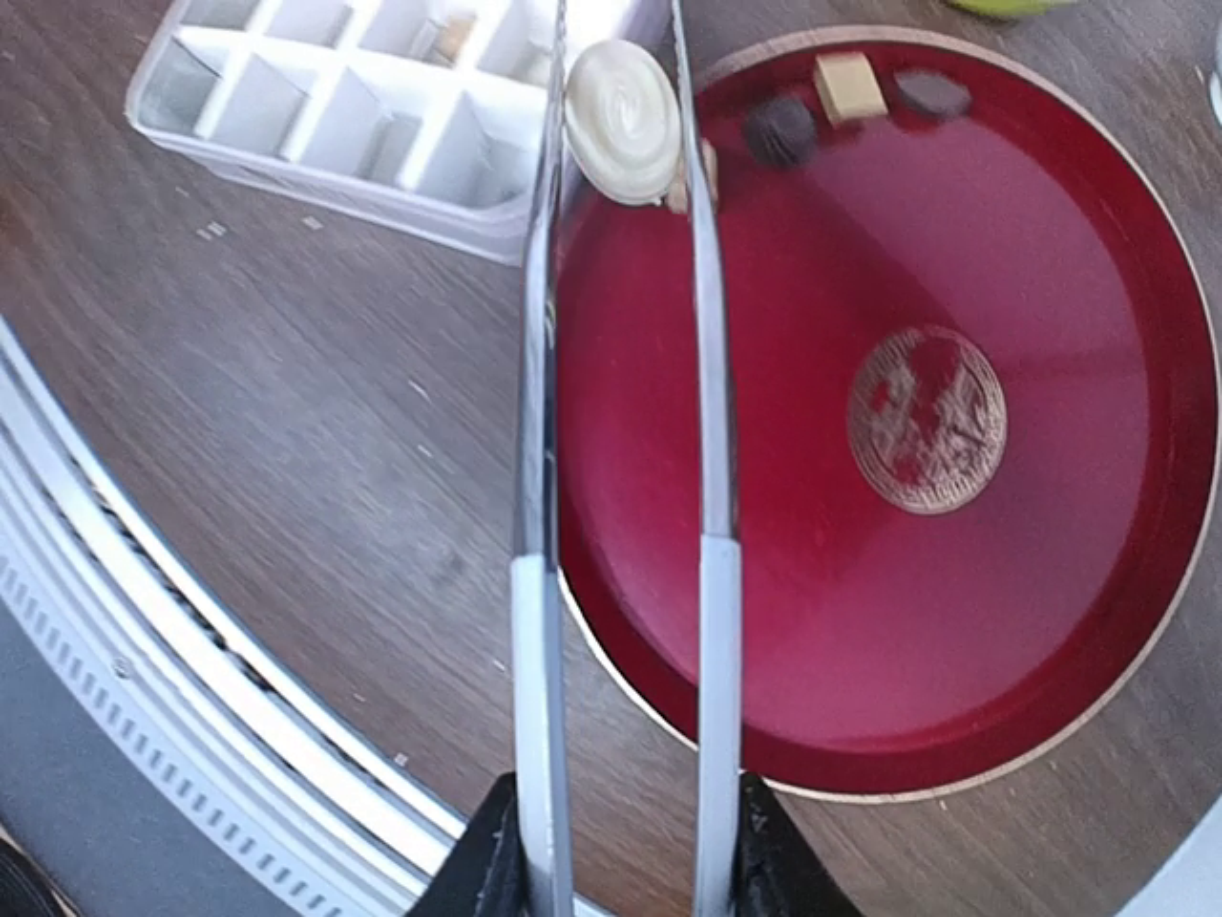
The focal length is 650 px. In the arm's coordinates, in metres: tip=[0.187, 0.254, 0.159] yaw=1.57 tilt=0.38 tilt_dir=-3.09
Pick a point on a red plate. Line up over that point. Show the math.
Red plate: pixel (927, 648)
Spot straight below the gripper: (638, 588)
Offset right in the image: about 0.118 m
Offset up in the image: about -0.033 m
Image right, in the arm's axes = (cos(yaw), sin(yaw)) = (cos(1.57), sin(1.57)) = (0.001, 1.000)
Image up, in the arm's axes = (-sin(yaw), cos(yaw)) = (-1.000, 0.001)
Move = offset right * image right + offset up * image up = 0.118 * (0.001, 1.000) + (-0.033) * (-1.000, 0.001) = (0.033, 0.118) m
Goal = tip + move = (0.187, 0.254) + (0.033, 0.118) = (0.220, 0.372) m
Length of the move = sqrt(0.033^2 + 0.118^2) = 0.123 m
Already lined up (within 0.02 m)? 0.123 >= 0.02, so no
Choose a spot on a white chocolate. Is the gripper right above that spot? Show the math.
White chocolate: pixel (621, 106)
Spot straight below the gripper: (638, 588)
Offset right in the image: about 0.000 m
Offset up in the image: about 0.119 m
Image right, in the arm's axes = (cos(yaw), sin(yaw)) = (cos(1.57), sin(1.57)) = (0.001, 1.000)
Image up, in the arm's axes = (-sin(yaw), cos(yaw)) = (-1.000, 0.001)
Move = offset right * image right + offset up * image up = 0.000 * (0.001, 1.000) + 0.119 * (-1.000, 0.001) = (-0.119, 0.000) m
Goal = tip + move = (0.187, 0.254) + (-0.119, 0.000) = (0.068, 0.254) m
Length of the move = sqrt((-0.119)^2 + 0.000^2) = 0.119 m
Lined up (within 0.02 m)? 0.119 >= 0.02, so no
